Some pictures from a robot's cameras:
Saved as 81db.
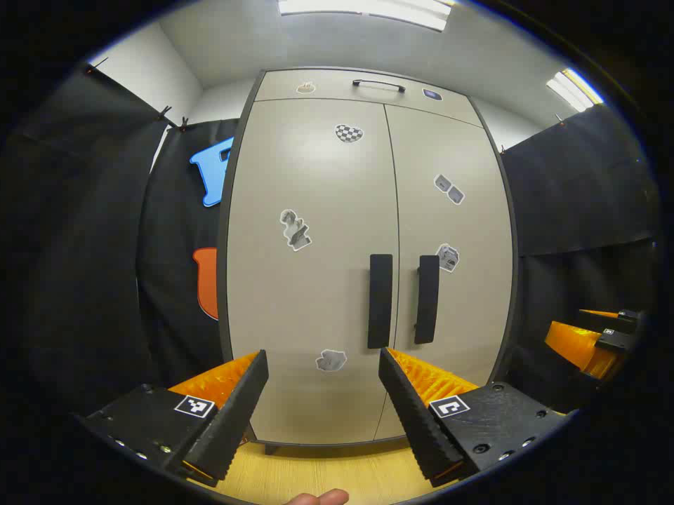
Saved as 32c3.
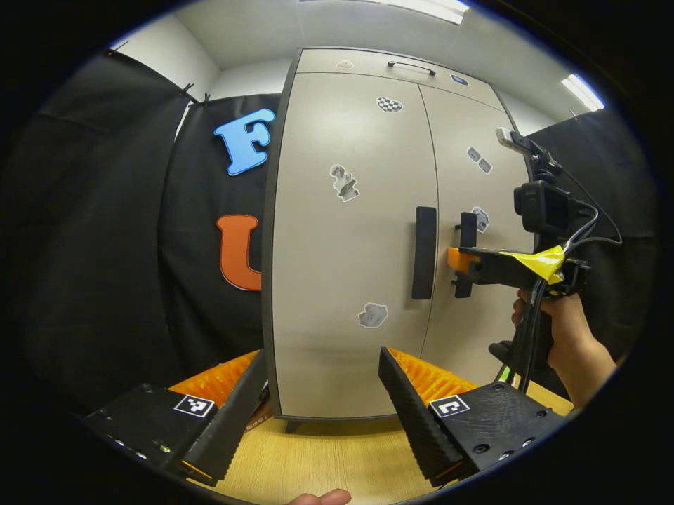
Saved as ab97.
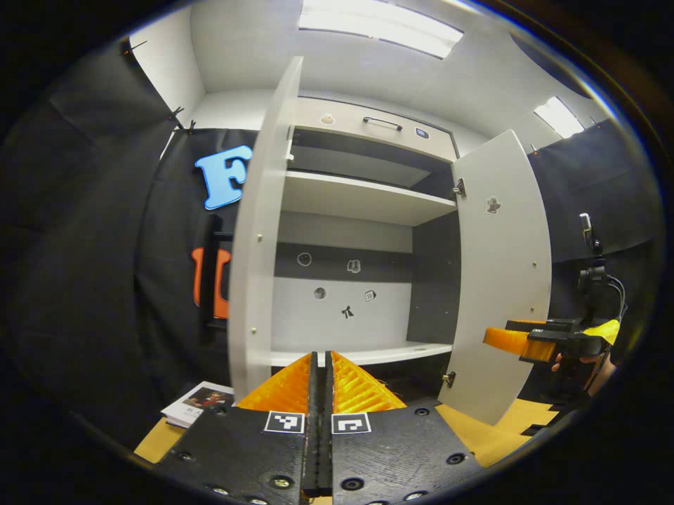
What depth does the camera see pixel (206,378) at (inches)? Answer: 22.1
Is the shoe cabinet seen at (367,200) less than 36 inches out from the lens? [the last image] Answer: Yep.
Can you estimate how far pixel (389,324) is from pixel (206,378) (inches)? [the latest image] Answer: 26.8
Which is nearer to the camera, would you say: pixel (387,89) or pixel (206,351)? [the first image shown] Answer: pixel (387,89)
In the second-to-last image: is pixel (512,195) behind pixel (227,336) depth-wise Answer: Nope.
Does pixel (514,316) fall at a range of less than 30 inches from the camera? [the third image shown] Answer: Yep.
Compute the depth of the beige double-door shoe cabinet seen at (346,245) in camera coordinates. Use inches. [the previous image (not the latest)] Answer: 12.1
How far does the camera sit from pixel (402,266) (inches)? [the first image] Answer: 12.0
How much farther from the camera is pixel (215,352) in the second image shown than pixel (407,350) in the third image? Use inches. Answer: 4.6
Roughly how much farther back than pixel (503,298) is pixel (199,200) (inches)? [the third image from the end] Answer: 14.0
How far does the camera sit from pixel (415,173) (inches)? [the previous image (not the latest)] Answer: 12.0
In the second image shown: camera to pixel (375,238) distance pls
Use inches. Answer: 12.1
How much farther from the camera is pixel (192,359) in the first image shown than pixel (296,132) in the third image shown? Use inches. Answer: 4.6
